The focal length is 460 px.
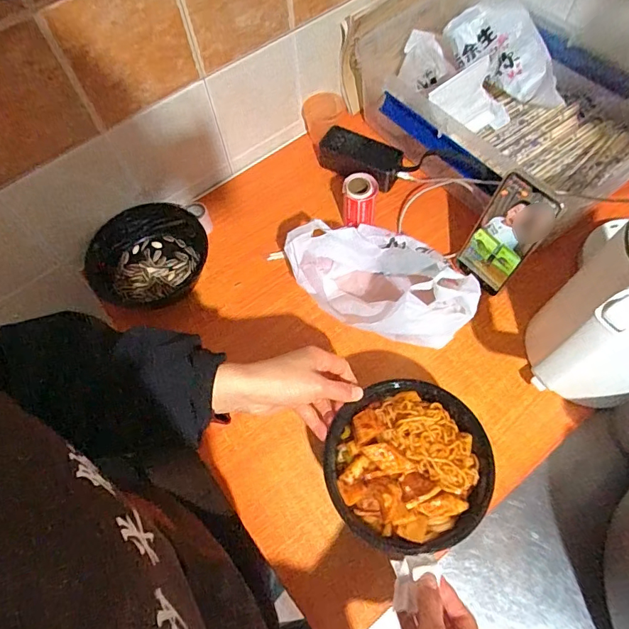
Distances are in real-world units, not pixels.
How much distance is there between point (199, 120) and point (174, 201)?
14.0 centimetres

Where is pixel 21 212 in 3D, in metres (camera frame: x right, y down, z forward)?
(-0.381, -0.133, 0.598)

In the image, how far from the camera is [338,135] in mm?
744

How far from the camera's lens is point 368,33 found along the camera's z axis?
727 millimetres

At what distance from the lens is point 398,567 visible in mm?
430

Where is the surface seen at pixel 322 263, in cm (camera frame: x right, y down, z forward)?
(1.2, -7.6, 68.1)

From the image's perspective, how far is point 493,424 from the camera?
1.892 feet

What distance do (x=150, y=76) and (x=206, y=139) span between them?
0.134 m

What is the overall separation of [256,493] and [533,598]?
33.4cm

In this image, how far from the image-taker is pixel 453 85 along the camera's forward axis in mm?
643

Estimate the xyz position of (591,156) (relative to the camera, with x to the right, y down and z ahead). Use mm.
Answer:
(409, -233, 679)

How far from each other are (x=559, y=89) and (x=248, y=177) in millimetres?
516

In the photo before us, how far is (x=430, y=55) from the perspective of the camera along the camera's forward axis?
79.5 cm

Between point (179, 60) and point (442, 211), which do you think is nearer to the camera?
point (179, 60)

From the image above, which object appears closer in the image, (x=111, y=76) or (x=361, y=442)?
(x=361, y=442)

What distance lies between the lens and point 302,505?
0.550m

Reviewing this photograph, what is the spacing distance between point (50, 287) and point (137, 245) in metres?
0.139

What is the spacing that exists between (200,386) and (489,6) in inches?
29.50

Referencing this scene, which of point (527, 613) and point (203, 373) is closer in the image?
point (203, 373)

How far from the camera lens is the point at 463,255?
0.652 m

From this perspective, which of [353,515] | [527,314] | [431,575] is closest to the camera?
[431,575]

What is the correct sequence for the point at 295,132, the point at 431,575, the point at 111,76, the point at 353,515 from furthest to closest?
the point at 295,132 > the point at 111,76 > the point at 353,515 > the point at 431,575

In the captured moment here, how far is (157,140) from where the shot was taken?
66.3 cm
